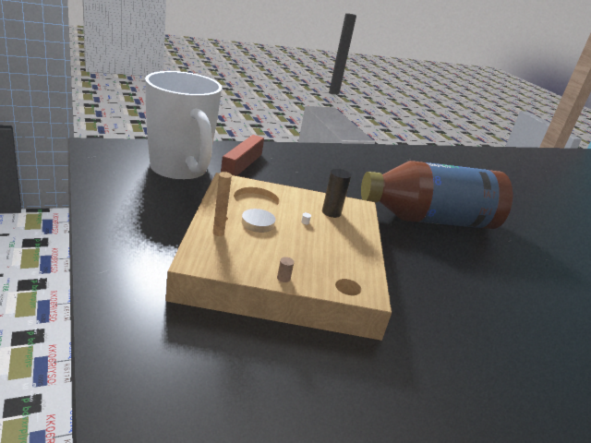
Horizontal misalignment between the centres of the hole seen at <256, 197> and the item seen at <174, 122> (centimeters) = 12.7
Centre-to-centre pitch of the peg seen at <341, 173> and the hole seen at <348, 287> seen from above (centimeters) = 10.8
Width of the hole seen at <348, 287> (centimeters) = 1.9
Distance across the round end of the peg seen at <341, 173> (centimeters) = 1.8
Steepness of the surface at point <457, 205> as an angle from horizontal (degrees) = 82
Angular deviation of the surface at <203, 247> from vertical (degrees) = 90
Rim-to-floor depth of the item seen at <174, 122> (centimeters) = 8.5
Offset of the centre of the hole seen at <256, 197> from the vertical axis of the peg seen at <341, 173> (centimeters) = 6.9
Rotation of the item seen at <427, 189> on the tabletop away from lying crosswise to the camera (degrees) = 7
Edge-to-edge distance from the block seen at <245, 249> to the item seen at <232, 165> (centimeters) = 4.4
